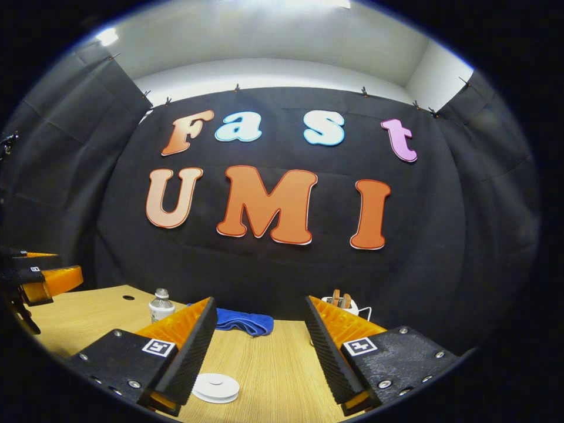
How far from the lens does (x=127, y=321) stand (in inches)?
12.75

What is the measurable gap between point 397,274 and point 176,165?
3.477 feet

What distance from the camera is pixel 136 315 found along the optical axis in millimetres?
383

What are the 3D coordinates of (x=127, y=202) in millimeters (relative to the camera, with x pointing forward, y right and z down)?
(663, -729, -56)

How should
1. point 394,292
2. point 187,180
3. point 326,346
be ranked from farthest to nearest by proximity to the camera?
point 187,180
point 394,292
point 326,346

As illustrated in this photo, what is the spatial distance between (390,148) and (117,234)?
1.370 m

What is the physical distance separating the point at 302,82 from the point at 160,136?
103.1 cm

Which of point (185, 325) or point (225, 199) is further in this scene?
point (225, 199)

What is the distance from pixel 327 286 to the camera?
24.48 inches

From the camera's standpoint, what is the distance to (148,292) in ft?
1.974

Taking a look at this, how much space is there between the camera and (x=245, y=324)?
49.7 centimetres

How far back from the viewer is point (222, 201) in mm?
685

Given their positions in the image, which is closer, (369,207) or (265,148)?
(369,207)

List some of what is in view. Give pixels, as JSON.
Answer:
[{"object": "counter", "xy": [269, 375]}, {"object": "white teacup lid", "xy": [216, 388]}]

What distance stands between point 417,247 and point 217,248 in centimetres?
78.5

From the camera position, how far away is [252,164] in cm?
72.7

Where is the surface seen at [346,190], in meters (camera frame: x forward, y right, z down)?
(0.658, 0.241, -0.087)

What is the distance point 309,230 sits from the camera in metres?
0.649
